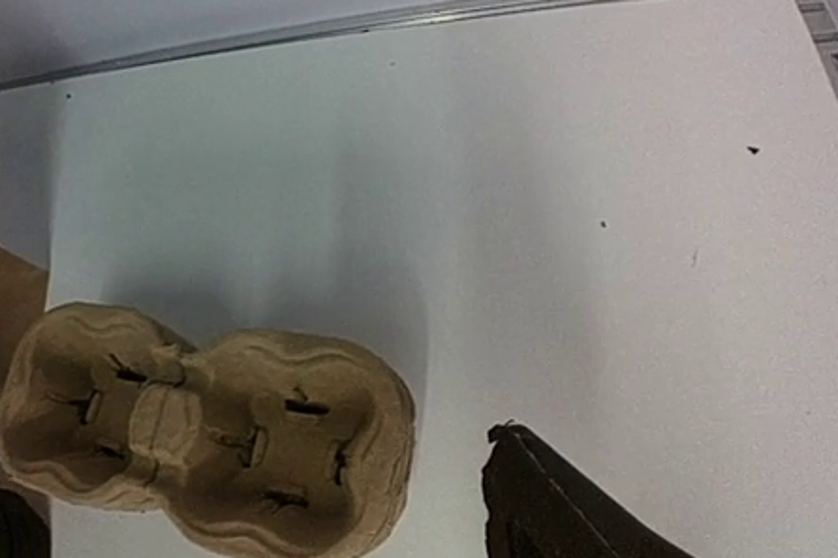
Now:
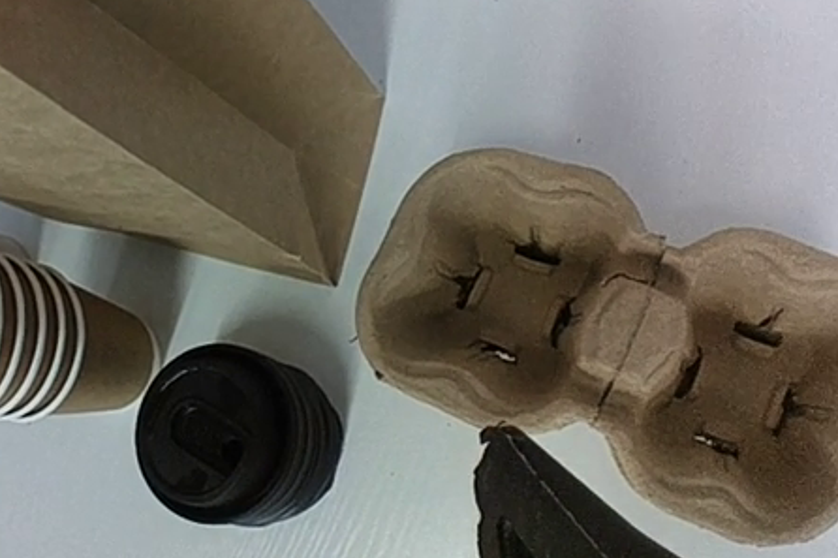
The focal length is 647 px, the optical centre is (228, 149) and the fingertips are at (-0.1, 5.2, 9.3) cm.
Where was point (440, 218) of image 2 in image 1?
[46, 359]
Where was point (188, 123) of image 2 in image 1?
out of view
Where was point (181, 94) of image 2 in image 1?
out of view
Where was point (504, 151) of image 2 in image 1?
[73, 303]
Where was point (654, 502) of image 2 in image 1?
[199, 544]
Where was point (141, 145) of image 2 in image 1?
out of view
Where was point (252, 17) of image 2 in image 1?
out of view
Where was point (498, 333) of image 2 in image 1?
[109, 438]
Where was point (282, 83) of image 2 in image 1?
out of view
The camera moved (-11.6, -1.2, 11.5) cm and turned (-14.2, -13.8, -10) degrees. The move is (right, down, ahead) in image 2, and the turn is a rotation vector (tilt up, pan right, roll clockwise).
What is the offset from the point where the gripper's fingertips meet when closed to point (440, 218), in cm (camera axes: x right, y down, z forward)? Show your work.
In image 1: (46, 359)
Lens distortion: too large to triangulate
Depth ≈ 25.9 cm
Right of the camera ≈ 8.8 cm
Down from the camera ≈ 2.9 cm
From the fingertips = (right, down, depth) - fingertips = (8.8, 2.9, 25.9) - (-0.1, 5.2, 9.3) = (8.9, -2.3, 16.6) cm
Would closing now pinch that exact spot? no
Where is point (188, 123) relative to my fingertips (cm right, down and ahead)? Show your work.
In image 1: out of view, so can't triangulate
Depth ≈ 25.2 cm
Right of the camera = (x - centre x) × depth / focal length = (188 - 228) × 25.2 / 647 = -1.6 cm
Down from the camera = (y - centre y) × depth / focal length = (123 - 149) × 25.2 / 647 = -1.0 cm
From the fingertips = (right, down, depth) - fingertips = (-1.6, -1.0, 25.2) - (-0.1, 5.2, 9.3) = (-1.5, -6.2, 15.9) cm
Would closing now pinch that exact spot? no
